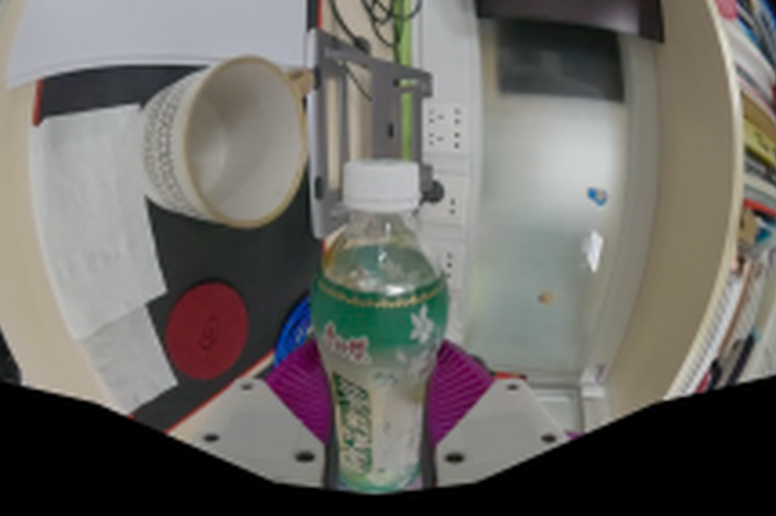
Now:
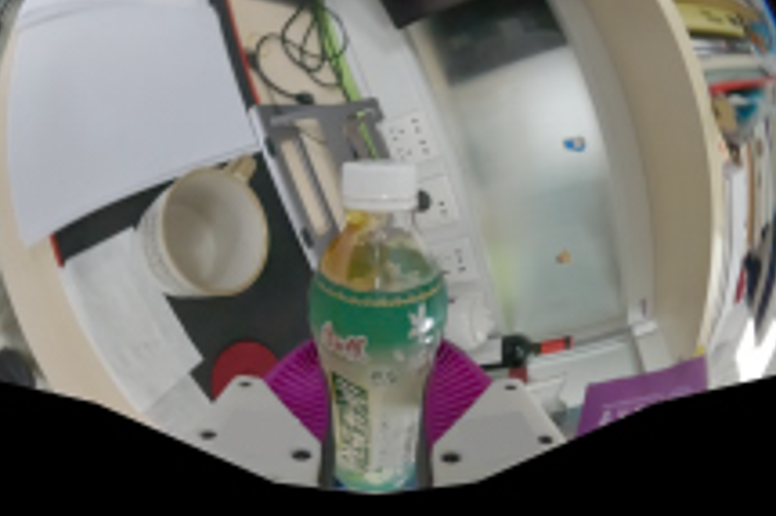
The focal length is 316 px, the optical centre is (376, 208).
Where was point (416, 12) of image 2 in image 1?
[503, 11]
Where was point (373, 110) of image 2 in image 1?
[423, 83]
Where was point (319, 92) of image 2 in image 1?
[376, 44]
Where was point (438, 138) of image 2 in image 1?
[474, 138]
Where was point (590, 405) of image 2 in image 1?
hidden
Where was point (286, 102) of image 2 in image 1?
[345, 40]
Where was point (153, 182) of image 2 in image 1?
[184, 60]
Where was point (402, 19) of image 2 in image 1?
[484, 10]
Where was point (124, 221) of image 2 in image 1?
[132, 94]
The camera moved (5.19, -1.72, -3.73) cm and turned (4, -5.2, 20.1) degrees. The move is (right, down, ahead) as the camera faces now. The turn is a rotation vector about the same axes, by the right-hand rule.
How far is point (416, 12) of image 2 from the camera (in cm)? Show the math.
In image 1: (503, 11)
Lens distortion: too large to triangulate
Depth ≈ 41.3 cm
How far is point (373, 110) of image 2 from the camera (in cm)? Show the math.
In image 1: (423, 83)
Lens distortion: too large to triangulate
Depth ≈ 47.4 cm
